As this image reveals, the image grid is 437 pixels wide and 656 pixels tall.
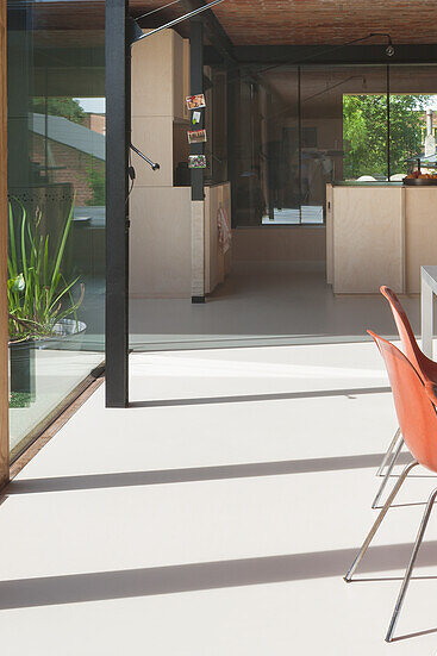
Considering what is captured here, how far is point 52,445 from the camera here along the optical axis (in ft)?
15.2

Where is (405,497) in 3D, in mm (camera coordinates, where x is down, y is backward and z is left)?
(646, -3763, -721)

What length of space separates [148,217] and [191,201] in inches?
18.2

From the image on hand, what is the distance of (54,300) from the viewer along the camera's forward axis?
193 inches

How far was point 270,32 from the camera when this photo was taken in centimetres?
1087

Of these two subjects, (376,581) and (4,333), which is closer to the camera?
(376,581)

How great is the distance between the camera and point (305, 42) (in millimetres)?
11559

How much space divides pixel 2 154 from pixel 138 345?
135 inches

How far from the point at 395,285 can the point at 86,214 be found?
4.90 metres

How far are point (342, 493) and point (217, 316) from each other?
15.3 feet

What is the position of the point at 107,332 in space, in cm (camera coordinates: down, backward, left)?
(2, -518, 58)

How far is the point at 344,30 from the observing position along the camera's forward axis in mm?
10721

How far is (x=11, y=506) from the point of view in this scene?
380 centimetres

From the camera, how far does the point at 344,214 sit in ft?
31.2

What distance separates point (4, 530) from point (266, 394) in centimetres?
220

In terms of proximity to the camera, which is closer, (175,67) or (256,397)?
(256,397)

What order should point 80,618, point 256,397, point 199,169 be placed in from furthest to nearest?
point 199,169 > point 256,397 > point 80,618

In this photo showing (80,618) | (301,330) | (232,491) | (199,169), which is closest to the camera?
(80,618)

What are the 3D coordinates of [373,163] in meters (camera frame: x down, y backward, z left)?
(-2.10, -12.11, -1.97)

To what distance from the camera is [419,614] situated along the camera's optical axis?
2.78m

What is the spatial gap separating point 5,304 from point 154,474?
93 centimetres

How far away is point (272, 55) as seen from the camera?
11890mm

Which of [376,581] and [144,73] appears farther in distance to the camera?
[144,73]
